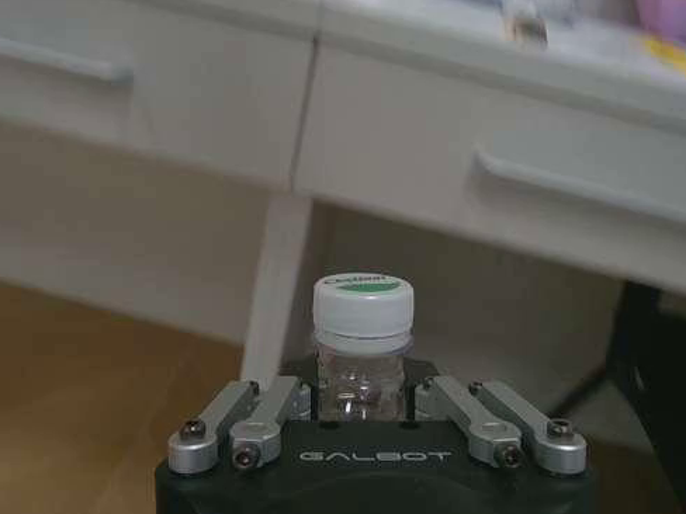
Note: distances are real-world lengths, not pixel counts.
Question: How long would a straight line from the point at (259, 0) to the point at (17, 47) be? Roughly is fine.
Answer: Roughly 198 mm.

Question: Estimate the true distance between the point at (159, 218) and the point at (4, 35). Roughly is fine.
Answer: Roughly 625 mm.

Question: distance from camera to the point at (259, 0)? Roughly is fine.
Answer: Roughly 390 mm.

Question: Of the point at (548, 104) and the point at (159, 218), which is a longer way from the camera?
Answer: The point at (159, 218).

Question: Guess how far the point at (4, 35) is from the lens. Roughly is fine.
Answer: Roughly 423 mm.

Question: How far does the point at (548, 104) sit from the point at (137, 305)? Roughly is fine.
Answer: Roughly 954 mm.

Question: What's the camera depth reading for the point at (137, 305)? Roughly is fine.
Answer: Roughly 1129 mm.

